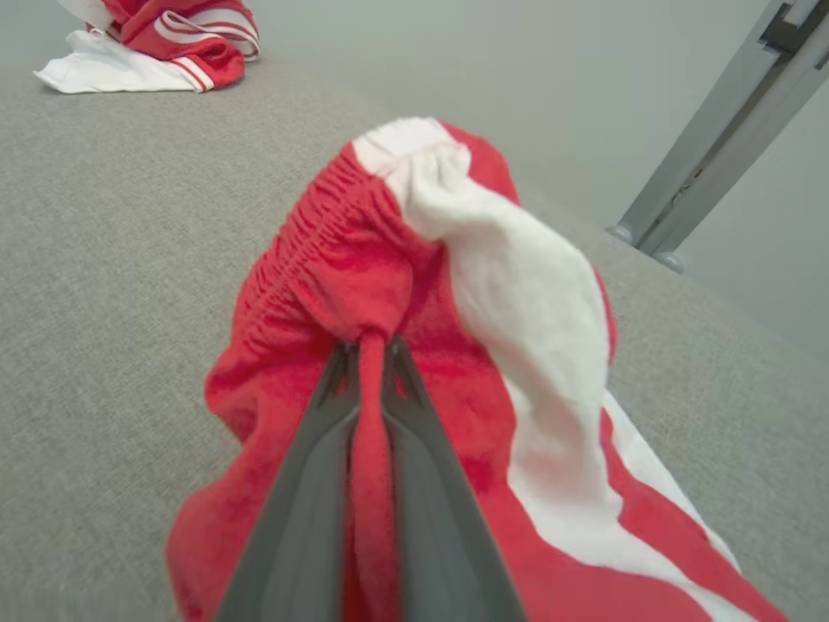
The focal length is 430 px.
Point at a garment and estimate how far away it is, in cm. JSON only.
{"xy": [161, 44], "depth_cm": 34.5}
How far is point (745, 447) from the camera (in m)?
0.189
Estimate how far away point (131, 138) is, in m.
0.286
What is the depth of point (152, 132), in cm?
29.4
